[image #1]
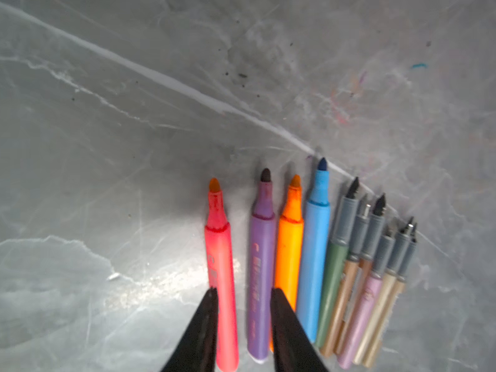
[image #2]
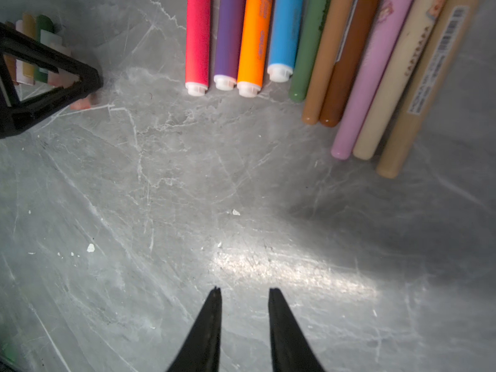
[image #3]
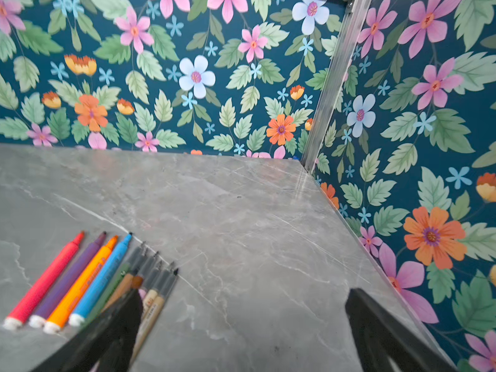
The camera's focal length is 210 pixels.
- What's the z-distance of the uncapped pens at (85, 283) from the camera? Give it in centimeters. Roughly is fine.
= 25
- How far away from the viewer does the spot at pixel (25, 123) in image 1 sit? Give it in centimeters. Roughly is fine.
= 9
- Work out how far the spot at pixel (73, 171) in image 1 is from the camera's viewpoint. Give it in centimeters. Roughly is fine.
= 10
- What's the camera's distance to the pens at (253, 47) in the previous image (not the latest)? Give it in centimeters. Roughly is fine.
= 12
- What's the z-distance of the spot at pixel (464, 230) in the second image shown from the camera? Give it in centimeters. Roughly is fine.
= 11
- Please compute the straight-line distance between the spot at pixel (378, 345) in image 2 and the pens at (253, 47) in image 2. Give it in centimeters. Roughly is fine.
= 18
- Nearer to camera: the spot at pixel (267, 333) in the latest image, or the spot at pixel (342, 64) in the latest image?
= spot at pixel (267, 333) in the latest image
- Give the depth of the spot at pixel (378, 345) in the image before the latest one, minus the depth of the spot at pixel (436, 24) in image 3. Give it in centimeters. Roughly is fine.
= -20
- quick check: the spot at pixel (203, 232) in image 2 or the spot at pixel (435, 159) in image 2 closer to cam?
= spot at pixel (435, 159) in image 2
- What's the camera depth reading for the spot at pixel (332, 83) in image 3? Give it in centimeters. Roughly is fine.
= 56
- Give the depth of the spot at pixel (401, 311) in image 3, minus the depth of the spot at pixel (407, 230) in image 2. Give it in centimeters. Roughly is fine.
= 18
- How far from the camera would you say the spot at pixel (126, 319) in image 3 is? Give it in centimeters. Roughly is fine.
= 8
